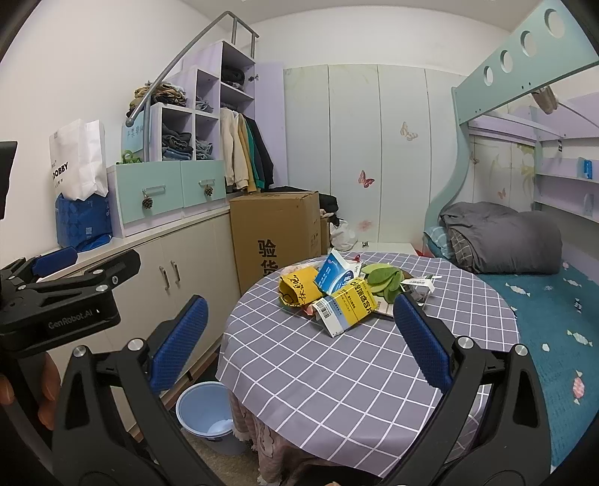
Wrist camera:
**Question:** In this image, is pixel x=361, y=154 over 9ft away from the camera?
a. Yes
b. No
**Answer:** b

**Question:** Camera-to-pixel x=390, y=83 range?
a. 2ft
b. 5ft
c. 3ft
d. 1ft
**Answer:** b

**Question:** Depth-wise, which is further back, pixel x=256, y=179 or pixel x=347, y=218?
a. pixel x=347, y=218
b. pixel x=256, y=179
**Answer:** a

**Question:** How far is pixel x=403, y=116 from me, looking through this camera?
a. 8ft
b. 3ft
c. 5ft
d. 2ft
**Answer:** c

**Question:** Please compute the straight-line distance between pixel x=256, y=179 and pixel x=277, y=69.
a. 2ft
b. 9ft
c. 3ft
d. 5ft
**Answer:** c

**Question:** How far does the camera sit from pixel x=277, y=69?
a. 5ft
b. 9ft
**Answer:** a

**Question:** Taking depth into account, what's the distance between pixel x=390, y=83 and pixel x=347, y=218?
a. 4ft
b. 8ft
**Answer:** a

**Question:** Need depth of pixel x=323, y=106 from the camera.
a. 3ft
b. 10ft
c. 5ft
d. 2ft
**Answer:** c

